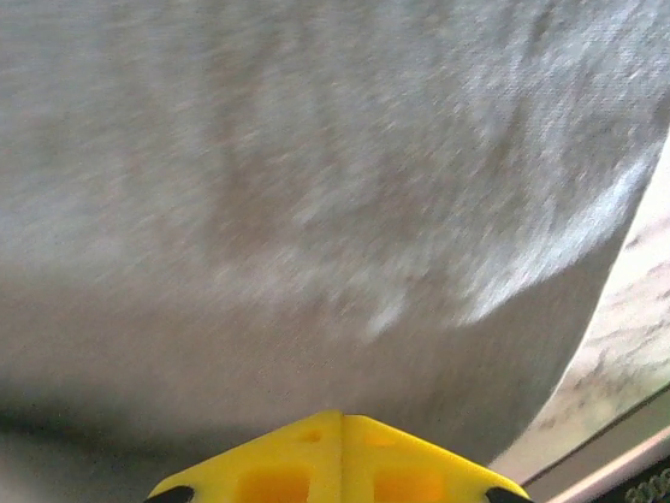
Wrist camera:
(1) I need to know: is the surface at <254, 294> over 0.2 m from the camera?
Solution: No.
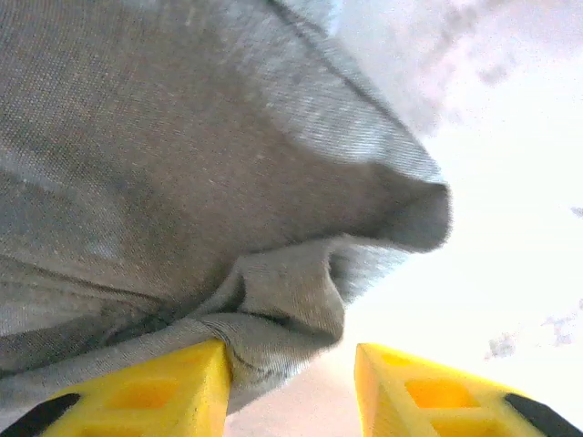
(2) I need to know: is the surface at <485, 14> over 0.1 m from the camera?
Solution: No.
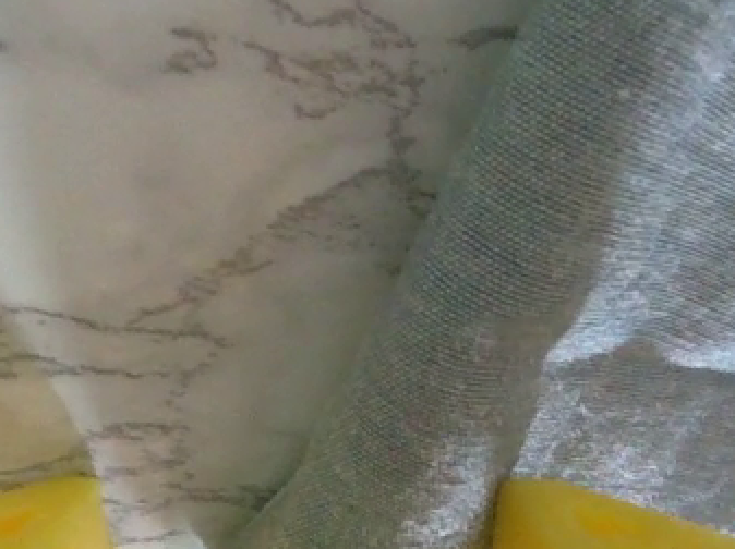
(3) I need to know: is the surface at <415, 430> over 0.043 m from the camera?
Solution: Yes.
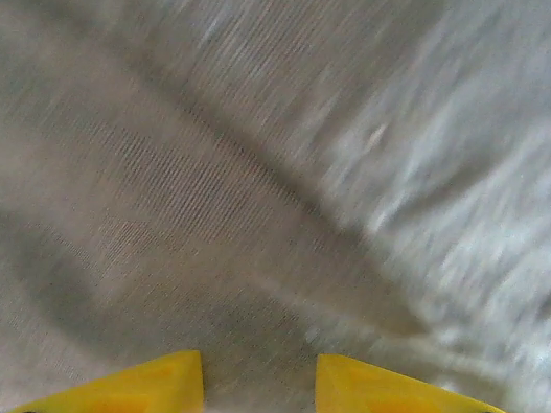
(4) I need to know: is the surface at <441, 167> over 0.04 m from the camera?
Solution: Yes.
